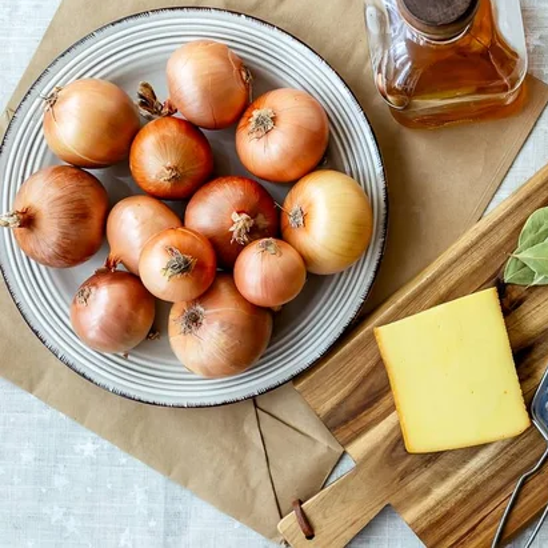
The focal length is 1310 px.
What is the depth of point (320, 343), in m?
0.956
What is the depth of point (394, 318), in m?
0.961
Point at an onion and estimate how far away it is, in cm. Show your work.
Pixel: (203, 86)
Edge pixels: (140, 98), (251, 78)
Size in the image = √((251 - 140)² + (98 - 78)²) = 113 px
Actual size ≈ 7.8 cm
Distance = focal length · actual size / size in the image = 1310 · 7.8 / 113 = 90.4 cm
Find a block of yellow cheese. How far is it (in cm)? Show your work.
Pixel: (454, 375)
Edge pixels: (439, 306), (470, 446)
Size in the image = √((470 - 439)² + (446 - 306)²) = 143 px
Actual size ≈ 10.3 cm
Distance = focal length · actual size / size in the image = 1310 · 10.3 / 143 = 94.4 cm
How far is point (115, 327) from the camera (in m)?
0.908
